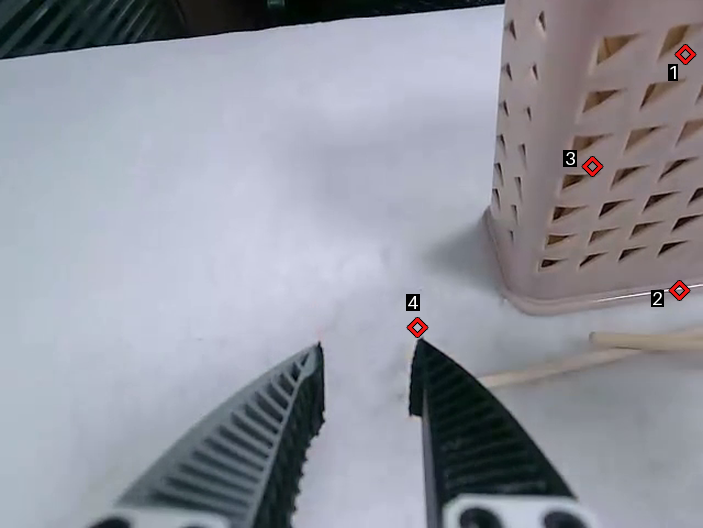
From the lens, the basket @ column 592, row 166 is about 6.5 in away.
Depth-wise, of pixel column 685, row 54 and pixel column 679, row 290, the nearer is pixel column 685, row 54.
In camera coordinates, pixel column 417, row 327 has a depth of 9.0 in.
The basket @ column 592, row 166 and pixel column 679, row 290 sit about 3.9 in from each other.
